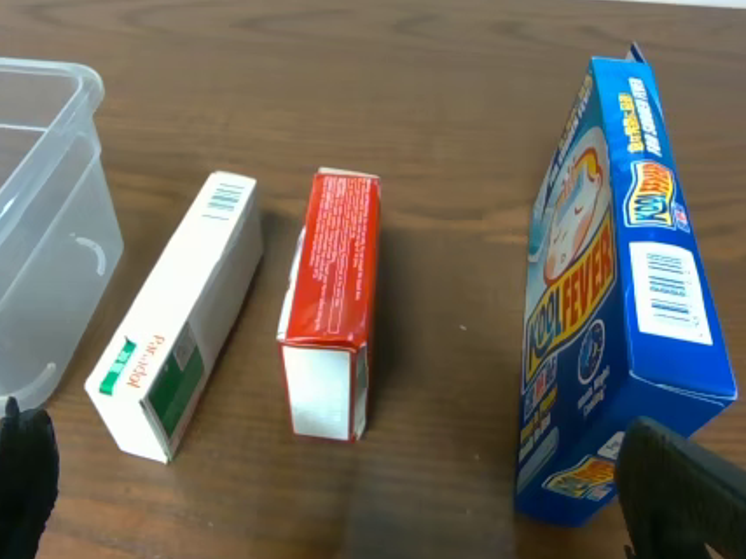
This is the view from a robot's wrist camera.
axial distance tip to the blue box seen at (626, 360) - 4 cm.
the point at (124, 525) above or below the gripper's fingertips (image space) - Below.
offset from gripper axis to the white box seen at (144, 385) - Left 7 cm; down 5 cm.
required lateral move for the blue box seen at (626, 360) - Right.
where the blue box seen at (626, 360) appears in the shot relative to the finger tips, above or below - Above.
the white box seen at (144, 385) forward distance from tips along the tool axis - 8 cm.
